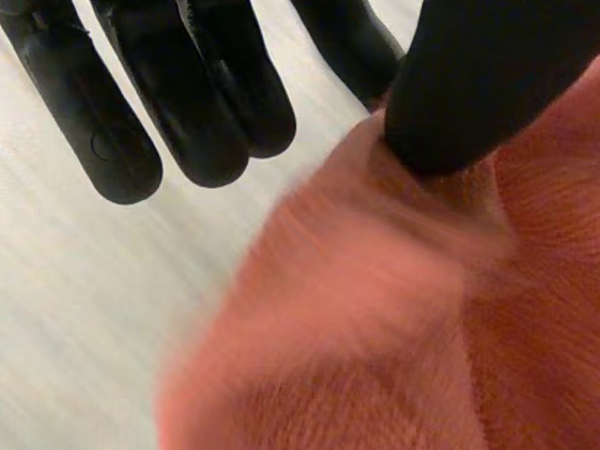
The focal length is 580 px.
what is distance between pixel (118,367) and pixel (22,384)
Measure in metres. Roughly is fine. approx. 0.08 metres
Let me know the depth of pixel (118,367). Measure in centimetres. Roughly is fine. approx. 49 centimetres
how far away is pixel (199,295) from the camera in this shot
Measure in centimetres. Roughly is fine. approx. 53 centimetres
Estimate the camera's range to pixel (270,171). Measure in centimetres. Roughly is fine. approx. 60 centimetres
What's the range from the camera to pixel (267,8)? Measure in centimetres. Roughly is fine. approx. 71 centimetres
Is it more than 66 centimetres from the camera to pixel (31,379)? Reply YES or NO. NO
